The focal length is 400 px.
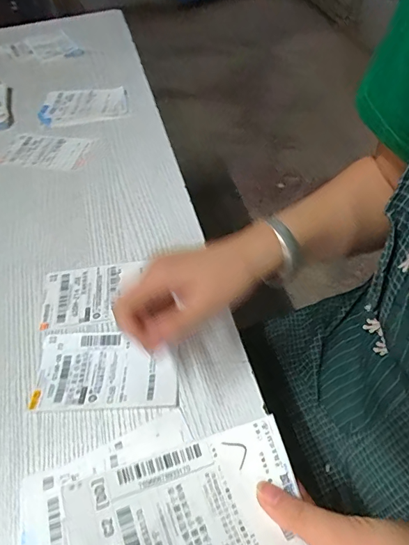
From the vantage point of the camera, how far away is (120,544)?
199 millimetres

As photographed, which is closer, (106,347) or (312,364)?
(106,347)

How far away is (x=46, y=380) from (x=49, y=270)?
0.431ft

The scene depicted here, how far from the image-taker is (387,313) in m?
0.304

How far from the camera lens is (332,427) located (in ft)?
1.381

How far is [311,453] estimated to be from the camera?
450 millimetres

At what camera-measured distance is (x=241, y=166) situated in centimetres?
167.2

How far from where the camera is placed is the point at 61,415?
343 mm

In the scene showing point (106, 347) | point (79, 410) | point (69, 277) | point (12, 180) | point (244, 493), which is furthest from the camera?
point (12, 180)

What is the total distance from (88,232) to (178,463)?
0.315 m

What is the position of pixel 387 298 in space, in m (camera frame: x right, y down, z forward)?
(0.138, 0.020, 0.300)

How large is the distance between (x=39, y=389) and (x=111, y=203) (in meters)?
0.247

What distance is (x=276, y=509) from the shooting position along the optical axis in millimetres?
225

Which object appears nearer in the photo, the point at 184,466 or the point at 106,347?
the point at 184,466

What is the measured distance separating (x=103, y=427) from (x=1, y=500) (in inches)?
3.51

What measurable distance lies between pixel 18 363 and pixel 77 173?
28.6cm

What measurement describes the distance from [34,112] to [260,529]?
0.657m

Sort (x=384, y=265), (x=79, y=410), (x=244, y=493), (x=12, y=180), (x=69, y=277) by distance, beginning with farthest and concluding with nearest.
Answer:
(x=12, y=180)
(x=69, y=277)
(x=79, y=410)
(x=384, y=265)
(x=244, y=493)

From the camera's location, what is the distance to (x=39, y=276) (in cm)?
44.0

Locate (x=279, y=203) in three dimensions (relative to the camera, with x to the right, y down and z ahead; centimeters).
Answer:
(27.6, -25.3, 146.4)

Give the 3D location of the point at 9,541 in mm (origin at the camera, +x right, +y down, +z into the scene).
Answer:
(-142, 196, 288)

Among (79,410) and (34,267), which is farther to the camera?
(34,267)

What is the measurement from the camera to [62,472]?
12.35 inches
